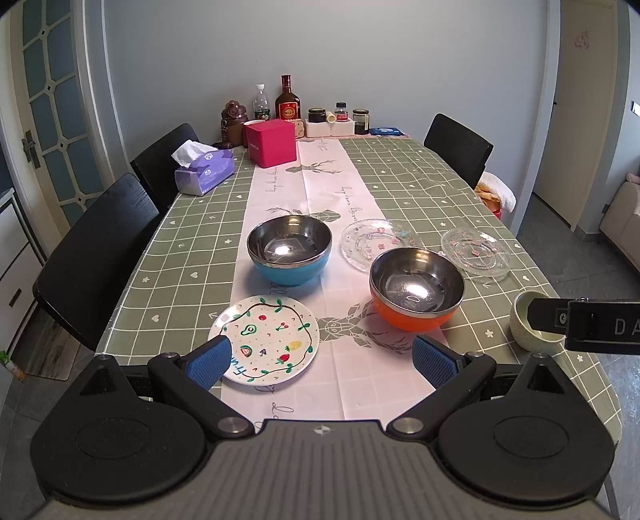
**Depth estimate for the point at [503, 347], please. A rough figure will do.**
Looks like 0.36 m.

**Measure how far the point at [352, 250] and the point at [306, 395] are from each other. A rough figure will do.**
The distance is about 0.28 m.

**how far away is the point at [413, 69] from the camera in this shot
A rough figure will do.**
Depth: 1.02 m.

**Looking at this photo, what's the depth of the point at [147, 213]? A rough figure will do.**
I'd say 0.64 m.

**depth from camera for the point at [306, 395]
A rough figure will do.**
That's 0.33 m.

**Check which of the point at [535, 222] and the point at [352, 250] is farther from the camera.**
The point at [535, 222] is further away.

